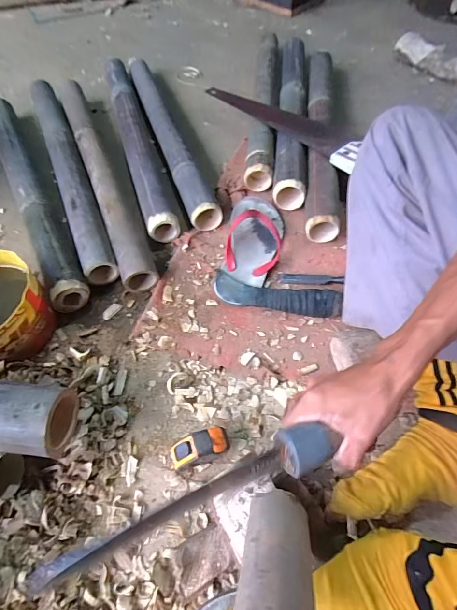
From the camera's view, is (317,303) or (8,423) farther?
(317,303)

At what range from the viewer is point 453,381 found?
0.406 meters

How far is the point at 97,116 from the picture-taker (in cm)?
85.8

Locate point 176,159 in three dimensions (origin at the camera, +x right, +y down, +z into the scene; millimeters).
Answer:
(-103, -286, 689)

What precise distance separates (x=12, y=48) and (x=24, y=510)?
1336 millimetres

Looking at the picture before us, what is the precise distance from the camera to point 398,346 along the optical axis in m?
0.313

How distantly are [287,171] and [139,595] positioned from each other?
2.150 feet

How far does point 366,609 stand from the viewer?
27.6 centimetres

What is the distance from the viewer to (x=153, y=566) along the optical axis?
391mm

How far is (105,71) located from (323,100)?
0.620 meters

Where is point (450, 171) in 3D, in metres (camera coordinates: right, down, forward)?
(0.242, -0.145, 0.381)

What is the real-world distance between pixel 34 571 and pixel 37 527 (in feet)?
0.133

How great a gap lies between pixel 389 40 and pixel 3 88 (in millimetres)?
1096

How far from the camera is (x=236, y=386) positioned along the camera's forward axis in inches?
19.88

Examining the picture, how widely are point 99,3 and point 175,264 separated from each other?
1.303m

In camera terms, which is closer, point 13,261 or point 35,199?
point 13,261

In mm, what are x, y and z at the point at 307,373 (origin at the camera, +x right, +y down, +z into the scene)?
(114, 99, 505)

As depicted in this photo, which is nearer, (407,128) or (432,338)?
(432,338)

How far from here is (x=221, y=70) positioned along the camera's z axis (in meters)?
0.901

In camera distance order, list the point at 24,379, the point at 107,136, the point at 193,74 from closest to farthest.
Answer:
the point at 24,379 → the point at 107,136 → the point at 193,74

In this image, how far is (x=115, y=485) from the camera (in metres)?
0.437

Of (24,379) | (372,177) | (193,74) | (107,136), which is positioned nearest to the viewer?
(372,177)

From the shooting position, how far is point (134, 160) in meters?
0.708
